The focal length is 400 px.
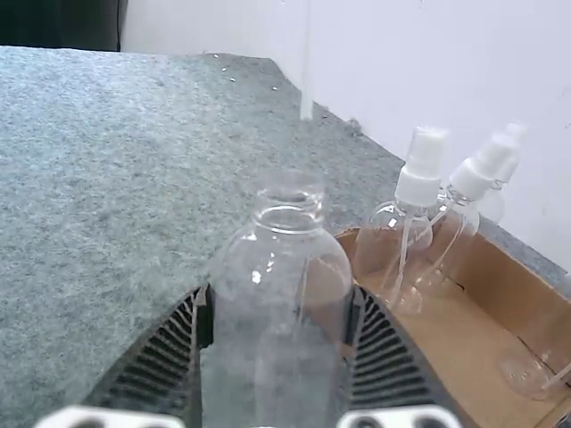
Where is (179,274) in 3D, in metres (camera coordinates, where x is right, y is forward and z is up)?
(-0.081, 0.284, -0.042)

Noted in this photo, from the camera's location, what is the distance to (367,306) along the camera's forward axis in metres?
0.119

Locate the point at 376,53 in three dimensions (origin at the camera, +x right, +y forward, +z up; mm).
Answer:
(114, 559, 224)

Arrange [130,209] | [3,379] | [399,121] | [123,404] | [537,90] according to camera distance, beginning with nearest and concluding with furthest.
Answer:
[123,404]
[3,379]
[130,209]
[537,90]
[399,121]

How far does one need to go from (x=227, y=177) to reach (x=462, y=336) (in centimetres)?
25.2

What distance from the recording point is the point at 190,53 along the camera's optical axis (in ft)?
3.034

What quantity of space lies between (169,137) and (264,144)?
110 millimetres

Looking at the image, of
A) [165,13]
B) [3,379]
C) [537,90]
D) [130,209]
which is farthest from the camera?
[165,13]

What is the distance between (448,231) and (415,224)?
6.4 centimetres

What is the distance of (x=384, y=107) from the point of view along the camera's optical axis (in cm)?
56.6

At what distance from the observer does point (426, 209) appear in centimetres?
22.6

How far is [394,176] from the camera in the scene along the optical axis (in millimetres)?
511

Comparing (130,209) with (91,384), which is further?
(130,209)

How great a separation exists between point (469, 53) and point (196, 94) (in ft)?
1.138

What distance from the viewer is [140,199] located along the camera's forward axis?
1.109ft

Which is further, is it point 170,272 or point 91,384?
point 170,272

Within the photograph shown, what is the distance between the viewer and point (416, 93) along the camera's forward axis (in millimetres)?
527

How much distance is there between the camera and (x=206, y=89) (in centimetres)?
57.2

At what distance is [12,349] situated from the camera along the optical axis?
212mm

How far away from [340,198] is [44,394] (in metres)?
0.308

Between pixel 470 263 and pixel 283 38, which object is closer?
pixel 470 263

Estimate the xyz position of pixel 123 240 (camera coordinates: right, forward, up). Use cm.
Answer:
(-12.5, 29.6, -1.9)

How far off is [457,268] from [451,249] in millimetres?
18
